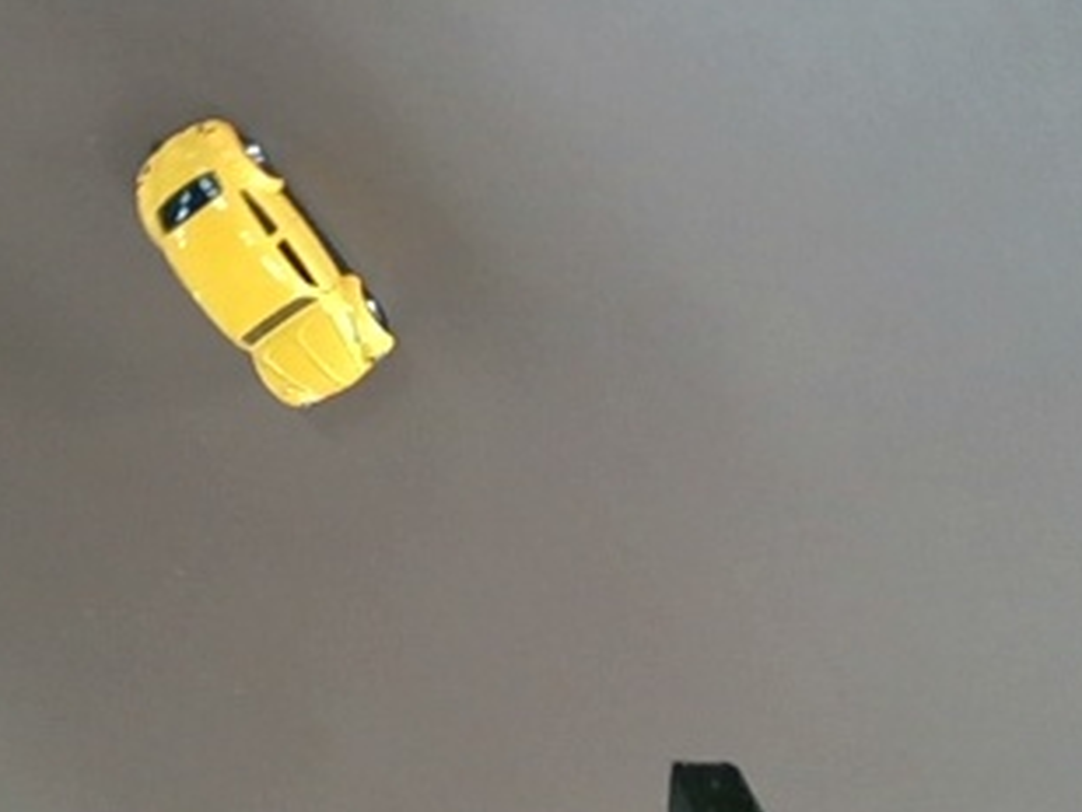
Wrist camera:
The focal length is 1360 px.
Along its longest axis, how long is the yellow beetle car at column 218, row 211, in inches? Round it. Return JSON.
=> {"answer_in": 4}
